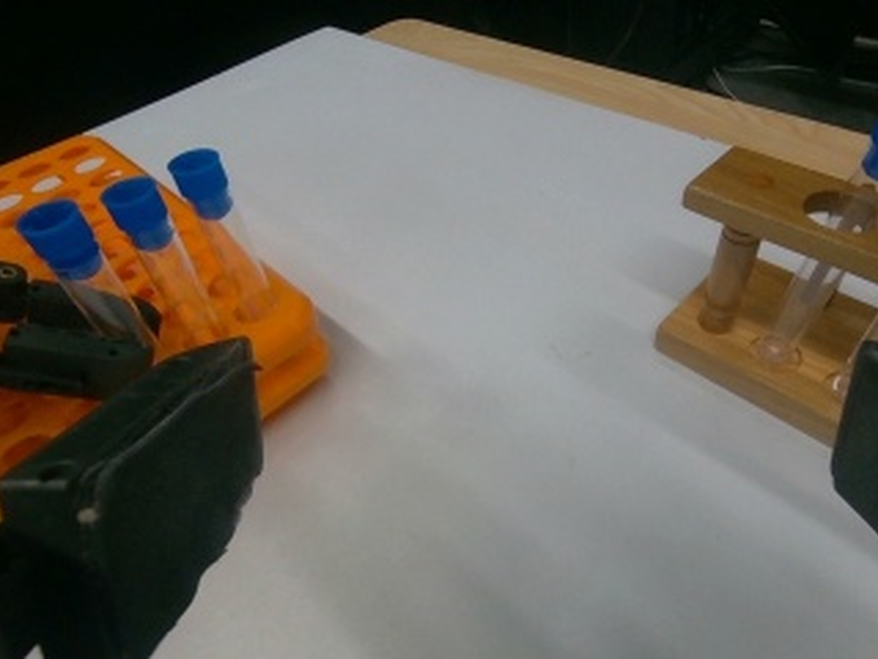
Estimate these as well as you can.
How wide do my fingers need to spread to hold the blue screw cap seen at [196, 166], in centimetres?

1.4 cm.

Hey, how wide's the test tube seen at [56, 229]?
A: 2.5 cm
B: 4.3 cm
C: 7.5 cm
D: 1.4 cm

D

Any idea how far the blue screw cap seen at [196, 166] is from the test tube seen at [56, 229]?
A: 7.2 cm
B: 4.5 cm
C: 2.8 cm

B

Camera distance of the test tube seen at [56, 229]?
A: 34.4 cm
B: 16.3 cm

B

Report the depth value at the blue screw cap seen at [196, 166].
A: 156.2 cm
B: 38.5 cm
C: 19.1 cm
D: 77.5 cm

C

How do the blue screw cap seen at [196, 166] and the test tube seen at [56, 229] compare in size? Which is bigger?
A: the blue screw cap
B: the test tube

B

